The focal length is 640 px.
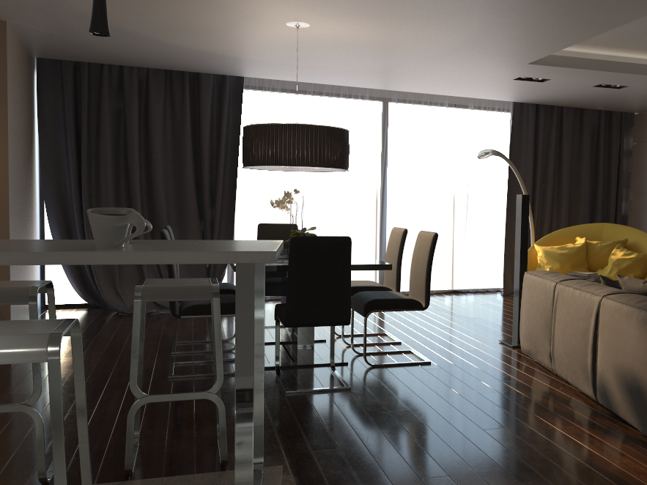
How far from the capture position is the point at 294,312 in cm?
395

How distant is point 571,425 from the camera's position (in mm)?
3337

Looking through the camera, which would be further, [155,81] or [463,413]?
[155,81]

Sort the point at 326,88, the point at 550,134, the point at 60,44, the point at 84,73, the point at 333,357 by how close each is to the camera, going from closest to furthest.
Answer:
the point at 333,357, the point at 60,44, the point at 84,73, the point at 326,88, the point at 550,134

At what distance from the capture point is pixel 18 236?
18.8 feet

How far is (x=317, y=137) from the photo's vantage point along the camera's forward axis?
181 inches

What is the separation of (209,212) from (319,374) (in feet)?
11.1

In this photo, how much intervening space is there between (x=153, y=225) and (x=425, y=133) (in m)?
3.48

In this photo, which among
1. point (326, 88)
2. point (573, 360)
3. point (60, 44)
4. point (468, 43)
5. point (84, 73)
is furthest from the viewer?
point (326, 88)

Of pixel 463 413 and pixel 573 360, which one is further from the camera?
pixel 573 360

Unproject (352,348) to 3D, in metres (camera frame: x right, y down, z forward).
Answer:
(0.23, 0.81, 4.96)

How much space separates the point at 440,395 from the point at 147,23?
11.5 feet

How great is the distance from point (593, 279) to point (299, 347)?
2572mm

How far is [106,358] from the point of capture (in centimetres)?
490

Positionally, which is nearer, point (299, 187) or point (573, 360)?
point (573, 360)

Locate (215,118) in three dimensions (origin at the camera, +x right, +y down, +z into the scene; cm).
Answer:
(-119, -138, 731)

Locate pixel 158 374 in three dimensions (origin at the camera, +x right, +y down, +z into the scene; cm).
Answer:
(-109, 88, 446)

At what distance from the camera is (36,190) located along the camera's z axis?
267 inches

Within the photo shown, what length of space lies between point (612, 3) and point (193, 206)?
476 cm

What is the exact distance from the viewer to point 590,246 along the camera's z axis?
6.79 metres

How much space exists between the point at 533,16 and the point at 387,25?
3.49 feet

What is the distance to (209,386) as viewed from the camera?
4.15 metres

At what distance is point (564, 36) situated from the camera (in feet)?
16.0
